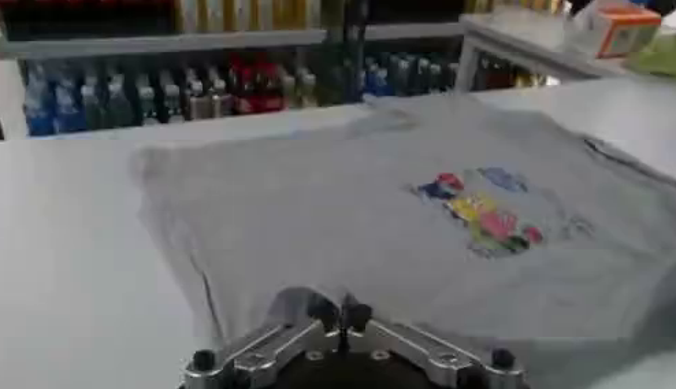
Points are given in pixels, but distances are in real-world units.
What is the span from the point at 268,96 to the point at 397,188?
3.263ft

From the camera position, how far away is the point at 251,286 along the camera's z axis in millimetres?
354

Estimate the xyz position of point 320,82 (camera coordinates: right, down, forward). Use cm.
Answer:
(-5.9, -36.8, 149.6)

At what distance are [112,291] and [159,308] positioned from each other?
4.4 centimetres

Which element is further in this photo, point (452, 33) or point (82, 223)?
point (452, 33)

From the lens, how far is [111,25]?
3.814 ft

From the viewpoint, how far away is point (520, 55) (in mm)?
1228

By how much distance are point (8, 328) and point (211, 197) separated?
206mm

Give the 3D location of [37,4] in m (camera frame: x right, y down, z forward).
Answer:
(-0.738, -0.466, 1.065)

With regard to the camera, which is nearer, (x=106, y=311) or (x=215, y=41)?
(x=106, y=311)

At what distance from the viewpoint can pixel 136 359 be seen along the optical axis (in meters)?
0.289

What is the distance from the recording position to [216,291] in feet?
1.135

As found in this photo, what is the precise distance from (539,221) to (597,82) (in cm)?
57.1

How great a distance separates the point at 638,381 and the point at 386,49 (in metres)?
1.517

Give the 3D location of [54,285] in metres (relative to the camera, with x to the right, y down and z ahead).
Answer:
(-0.222, 0.071, 0.337)

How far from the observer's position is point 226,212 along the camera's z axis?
436mm

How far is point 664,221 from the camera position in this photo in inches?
19.09

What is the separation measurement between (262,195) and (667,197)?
1.488ft

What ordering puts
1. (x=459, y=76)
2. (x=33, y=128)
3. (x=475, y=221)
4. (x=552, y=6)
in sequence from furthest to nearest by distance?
(x=552, y=6), (x=459, y=76), (x=33, y=128), (x=475, y=221)

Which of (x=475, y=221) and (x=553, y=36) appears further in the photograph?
(x=553, y=36)

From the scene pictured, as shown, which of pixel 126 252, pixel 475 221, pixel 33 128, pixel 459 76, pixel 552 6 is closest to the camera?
pixel 126 252

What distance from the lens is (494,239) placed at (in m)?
0.431

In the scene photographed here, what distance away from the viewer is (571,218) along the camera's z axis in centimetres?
47.4
